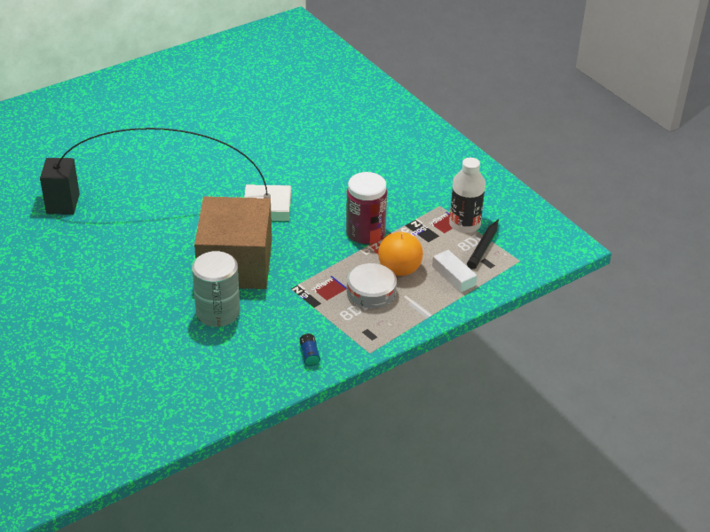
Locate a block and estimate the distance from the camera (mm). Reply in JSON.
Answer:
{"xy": [454, 270], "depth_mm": 2169}

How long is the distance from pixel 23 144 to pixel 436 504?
118.6 centimetres

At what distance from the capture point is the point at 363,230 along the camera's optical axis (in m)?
2.230

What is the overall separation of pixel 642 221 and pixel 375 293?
1.680 metres

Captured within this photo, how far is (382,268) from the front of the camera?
215.6cm

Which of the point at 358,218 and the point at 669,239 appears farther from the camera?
the point at 669,239

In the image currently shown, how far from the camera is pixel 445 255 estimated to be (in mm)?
2199

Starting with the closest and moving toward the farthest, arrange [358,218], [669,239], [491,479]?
[358,218]
[491,479]
[669,239]

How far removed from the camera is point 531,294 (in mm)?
2180

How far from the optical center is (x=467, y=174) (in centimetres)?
221.9

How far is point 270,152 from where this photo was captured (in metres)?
2.460

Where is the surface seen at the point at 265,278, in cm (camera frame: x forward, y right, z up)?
(214.5, -15.3, -2.2)

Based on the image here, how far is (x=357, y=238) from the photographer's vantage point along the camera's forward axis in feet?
7.368

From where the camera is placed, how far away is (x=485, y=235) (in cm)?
225.4

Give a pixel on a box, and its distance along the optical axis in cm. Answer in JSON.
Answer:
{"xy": [238, 235], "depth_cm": 211.8}

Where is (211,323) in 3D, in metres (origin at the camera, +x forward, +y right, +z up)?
(2.078, -0.237, -0.095)

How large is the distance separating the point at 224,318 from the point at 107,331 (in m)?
0.194

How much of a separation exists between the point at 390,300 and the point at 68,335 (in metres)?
0.540

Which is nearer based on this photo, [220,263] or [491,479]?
[220,263]
